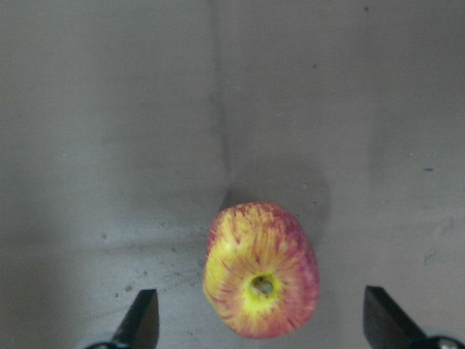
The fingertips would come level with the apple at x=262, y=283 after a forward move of 0.01 meters.
